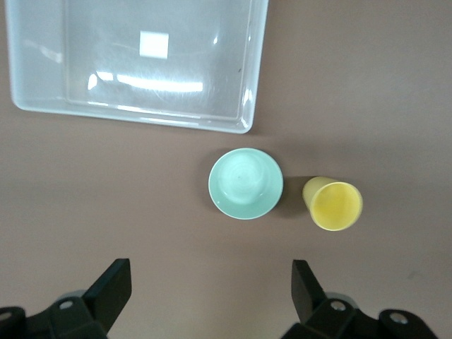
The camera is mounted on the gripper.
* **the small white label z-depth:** 17.0 inches
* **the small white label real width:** 1.7 inches
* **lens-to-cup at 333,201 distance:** 18.5 inches
